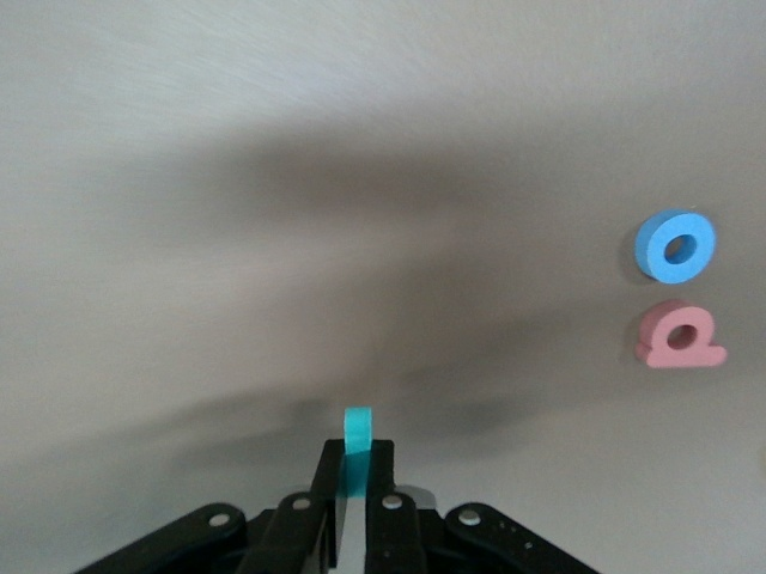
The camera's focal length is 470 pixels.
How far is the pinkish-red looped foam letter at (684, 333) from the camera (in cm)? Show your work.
Actual span ≈ 2.7 cm
Edge pixels: (639, 333), (713, 333)
Span in the image = 713 − 639 = 74 px
Depth = focal length × actual span ÷ span in the image = 470 × 2.7 ÷ 74 = 17.1 cm
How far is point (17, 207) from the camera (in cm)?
13.7
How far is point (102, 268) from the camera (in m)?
0.145
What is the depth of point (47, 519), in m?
0.176
